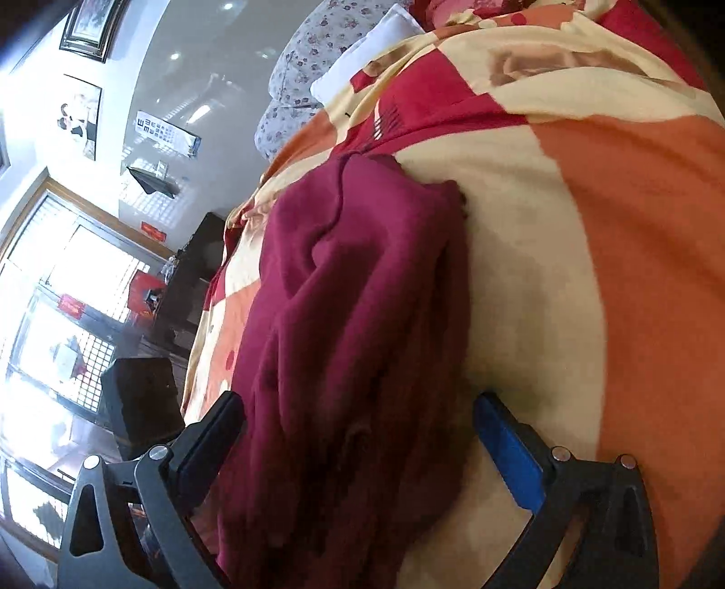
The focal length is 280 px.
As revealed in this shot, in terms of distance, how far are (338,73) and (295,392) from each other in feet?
2.83

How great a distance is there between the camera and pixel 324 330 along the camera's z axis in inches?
3.83

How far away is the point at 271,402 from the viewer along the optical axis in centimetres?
9.7

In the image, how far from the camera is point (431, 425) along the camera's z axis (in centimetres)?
9.6

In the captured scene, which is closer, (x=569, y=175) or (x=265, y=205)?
(x=569, y=175)

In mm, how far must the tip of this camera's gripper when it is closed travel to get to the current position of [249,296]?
317

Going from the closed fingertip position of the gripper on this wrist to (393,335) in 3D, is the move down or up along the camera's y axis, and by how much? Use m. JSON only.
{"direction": "up", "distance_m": 0.029}

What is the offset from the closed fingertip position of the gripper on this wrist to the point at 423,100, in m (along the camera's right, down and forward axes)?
(0.065, -0.251, 0.086)

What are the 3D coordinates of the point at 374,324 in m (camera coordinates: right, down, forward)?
(0.006, 0.004, 0.091)

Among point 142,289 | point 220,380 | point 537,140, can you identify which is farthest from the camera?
point 142,289

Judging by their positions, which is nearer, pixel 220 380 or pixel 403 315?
pixel 403 315

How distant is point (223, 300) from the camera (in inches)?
19.78

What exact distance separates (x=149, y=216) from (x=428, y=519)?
2673 mm

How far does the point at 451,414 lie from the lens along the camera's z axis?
0.10 metres

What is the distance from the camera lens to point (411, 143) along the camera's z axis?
14.8 centimetres

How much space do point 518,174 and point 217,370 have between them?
1.555ft

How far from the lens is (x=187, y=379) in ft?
1.84

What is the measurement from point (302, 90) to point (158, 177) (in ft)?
4.72

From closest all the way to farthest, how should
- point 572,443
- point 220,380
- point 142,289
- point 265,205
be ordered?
point 572,443 → point 220,380 → point 265,205 → point 142,289

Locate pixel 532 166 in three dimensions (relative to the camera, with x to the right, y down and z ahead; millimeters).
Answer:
(77, -65, 93)

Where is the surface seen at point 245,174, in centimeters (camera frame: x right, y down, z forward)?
(-66.6, -82.0, 140.8)

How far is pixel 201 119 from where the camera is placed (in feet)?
3.44

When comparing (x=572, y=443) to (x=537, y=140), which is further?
(x=537, y=140)

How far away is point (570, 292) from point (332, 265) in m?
0.09

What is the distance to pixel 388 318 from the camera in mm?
91

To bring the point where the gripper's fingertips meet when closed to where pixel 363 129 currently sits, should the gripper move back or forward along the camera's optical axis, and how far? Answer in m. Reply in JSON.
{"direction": "forward", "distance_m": 0.208}

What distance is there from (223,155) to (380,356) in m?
1.69
